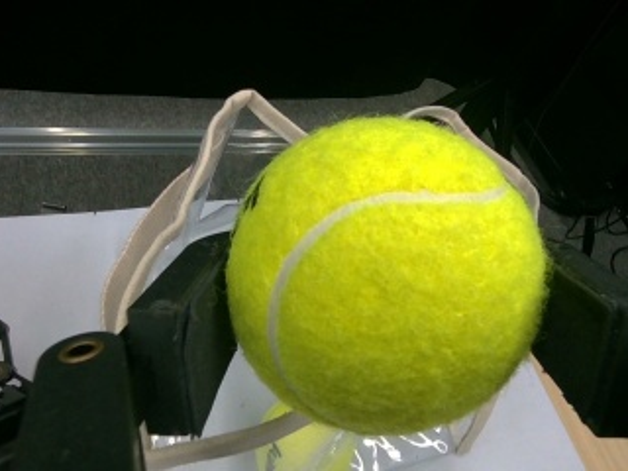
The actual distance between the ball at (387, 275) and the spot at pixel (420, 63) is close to 1.422 meters.
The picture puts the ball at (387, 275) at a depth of 0.067 meters.
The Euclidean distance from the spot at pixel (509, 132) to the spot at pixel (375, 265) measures 1.520 meters.
